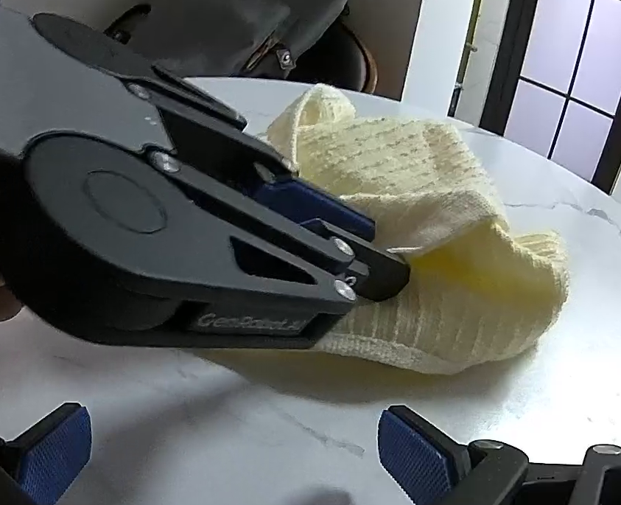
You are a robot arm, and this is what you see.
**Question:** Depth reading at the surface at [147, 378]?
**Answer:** 0.179 meters

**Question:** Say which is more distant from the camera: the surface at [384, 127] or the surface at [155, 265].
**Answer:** The surface at [384, 127]

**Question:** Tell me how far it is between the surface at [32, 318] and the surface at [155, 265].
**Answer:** 0.130 meters

